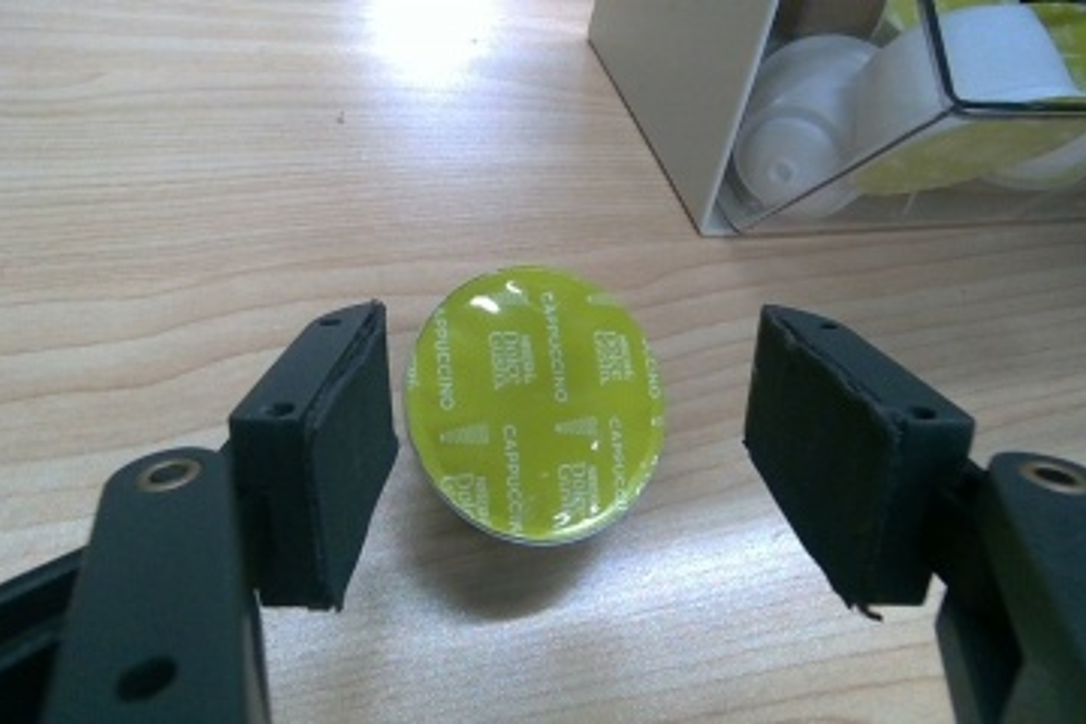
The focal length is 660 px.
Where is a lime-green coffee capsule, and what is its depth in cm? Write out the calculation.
Location: (532, 375)
Opposite edges: (512, 268), (557, 542)
Apparent size = sqrt((557 - 512)^2 + (542 - 268)^2) = 278 px
True size: about 5.3 cm
Distance = focal length * true size / apparent size = 660 * 5.3 / 278 = 12.6 cm
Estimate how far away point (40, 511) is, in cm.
13.0
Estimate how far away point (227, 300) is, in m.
0.168
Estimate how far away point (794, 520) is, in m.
0.097
